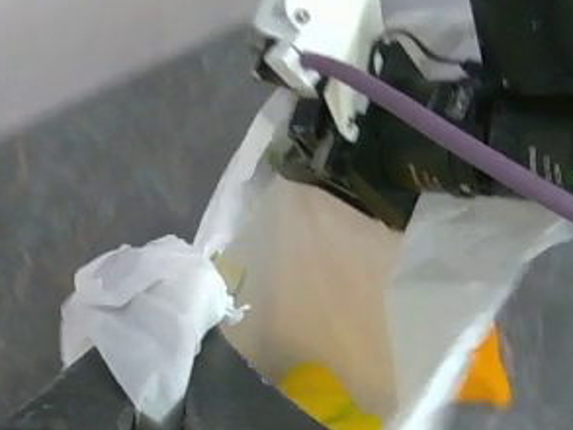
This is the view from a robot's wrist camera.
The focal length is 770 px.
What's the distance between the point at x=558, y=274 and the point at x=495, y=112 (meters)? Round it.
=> About 0.48 meters apart.
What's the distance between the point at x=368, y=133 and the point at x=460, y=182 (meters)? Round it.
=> About 0.05 meters apart.
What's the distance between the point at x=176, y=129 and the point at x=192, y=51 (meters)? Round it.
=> About 0.10 meters apart.
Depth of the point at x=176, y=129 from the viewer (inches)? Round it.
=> I'd estimate 27 inches.
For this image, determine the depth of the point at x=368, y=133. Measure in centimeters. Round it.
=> 37 centimeters, roughly.
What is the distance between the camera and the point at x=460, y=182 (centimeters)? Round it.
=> I'd say 35 centimeters.
